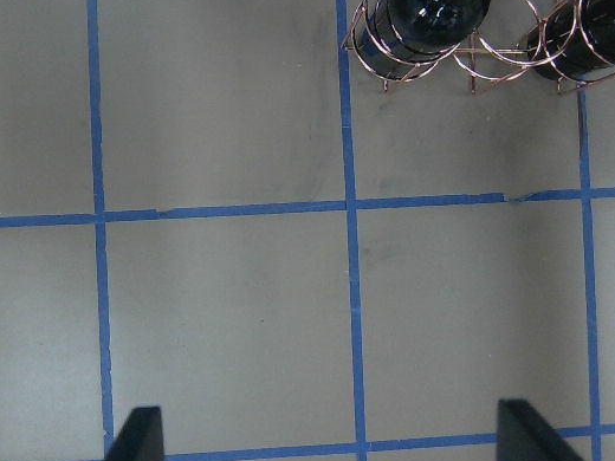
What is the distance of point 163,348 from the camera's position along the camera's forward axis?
530 mm

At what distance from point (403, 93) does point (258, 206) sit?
0.181 m

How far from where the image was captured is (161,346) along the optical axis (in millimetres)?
530

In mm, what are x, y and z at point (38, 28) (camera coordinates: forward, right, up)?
(510, -259, 194)

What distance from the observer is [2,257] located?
0.515 meters

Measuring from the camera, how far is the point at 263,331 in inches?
21.11

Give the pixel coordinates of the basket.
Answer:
[496,60]

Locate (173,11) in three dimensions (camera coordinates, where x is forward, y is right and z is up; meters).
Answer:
(0.519, -0.130, 0.213)

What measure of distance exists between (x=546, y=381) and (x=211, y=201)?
1.243ft

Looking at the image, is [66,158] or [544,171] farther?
[544,171]

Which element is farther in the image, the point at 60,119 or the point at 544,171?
the point at 544,171

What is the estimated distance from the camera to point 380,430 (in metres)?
0.548

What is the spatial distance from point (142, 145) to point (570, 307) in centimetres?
45.3

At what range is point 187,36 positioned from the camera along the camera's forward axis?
0.521 m

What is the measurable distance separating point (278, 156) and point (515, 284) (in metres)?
0.267

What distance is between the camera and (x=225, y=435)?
537mm

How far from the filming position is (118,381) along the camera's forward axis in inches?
20.78
